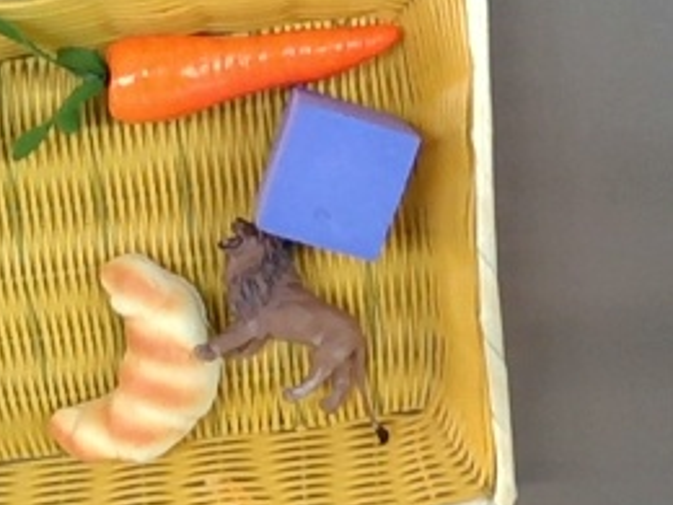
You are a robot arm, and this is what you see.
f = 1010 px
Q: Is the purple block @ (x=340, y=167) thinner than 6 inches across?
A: Yes
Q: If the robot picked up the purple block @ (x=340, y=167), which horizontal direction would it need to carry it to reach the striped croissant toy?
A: Left
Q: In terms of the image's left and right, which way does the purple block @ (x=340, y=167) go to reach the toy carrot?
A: Left
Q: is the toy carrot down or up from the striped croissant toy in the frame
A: Up
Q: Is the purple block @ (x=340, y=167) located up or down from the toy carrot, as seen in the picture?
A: Down
